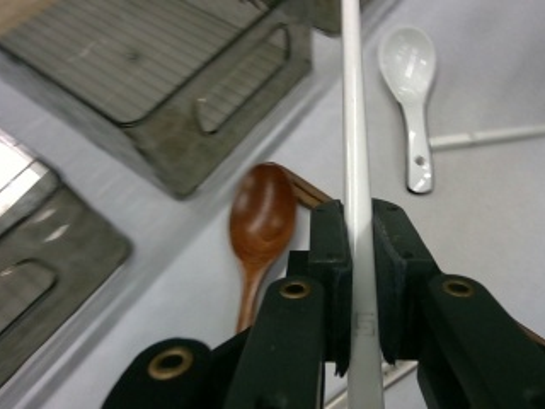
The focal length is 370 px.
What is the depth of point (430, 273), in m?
0.077
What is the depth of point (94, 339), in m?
0.198
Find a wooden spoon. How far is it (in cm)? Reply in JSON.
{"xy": [259, 218], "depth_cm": 21.1}
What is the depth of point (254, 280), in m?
0.199
